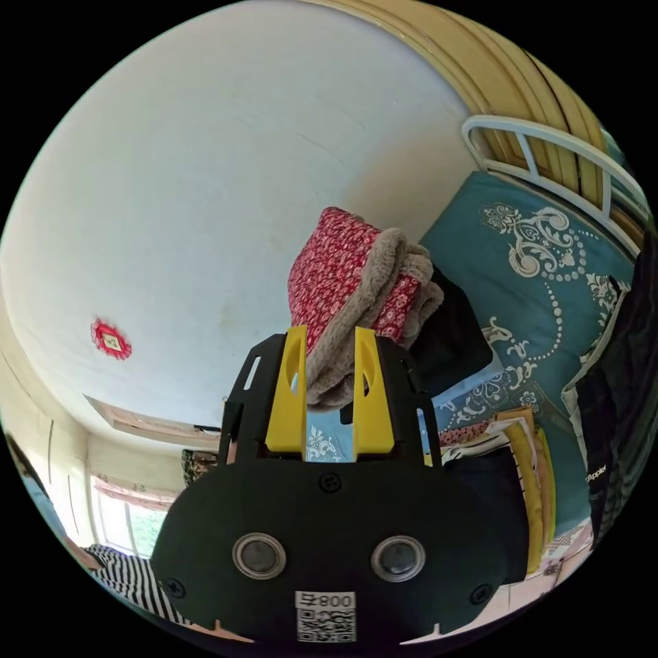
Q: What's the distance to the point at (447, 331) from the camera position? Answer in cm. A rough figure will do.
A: 23
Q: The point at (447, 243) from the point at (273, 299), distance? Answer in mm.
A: 558
